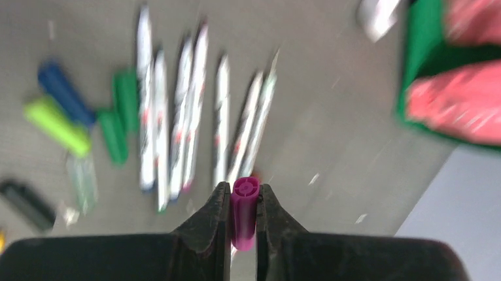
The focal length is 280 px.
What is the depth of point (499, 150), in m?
0.373
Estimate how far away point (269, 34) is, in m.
0.235
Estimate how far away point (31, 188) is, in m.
0.182
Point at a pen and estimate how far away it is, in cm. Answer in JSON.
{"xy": [185, 64], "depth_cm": 19.9}
